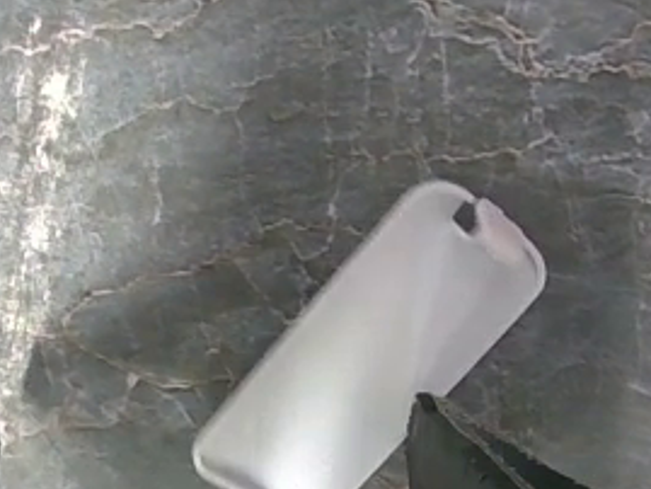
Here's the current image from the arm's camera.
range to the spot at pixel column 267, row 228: 149 millimeters.
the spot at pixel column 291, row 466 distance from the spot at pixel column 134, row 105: 63 millimeters.
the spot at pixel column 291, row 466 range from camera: 153 millimeters.
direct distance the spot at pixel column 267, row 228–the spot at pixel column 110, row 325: 31 millimeters.
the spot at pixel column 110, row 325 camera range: 153 millimeters.
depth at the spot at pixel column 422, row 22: 142 millimeters.
